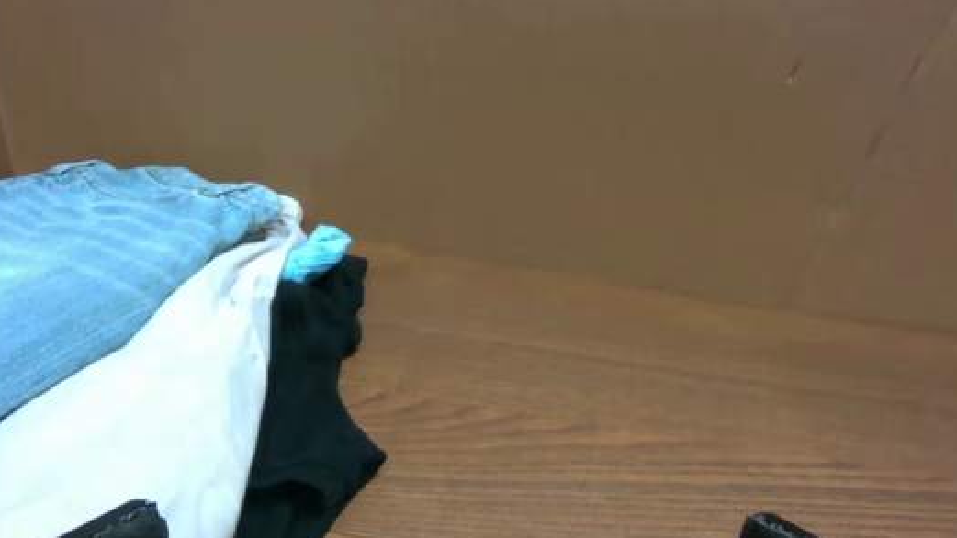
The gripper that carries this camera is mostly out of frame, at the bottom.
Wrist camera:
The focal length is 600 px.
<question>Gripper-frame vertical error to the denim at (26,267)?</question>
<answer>Down 4.8 cm</answer>
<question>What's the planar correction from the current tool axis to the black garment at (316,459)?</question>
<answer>Left 7.2 cm, then down 12.5 cm</answer>
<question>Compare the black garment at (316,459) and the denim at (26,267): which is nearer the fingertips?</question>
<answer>The black garment</answer>
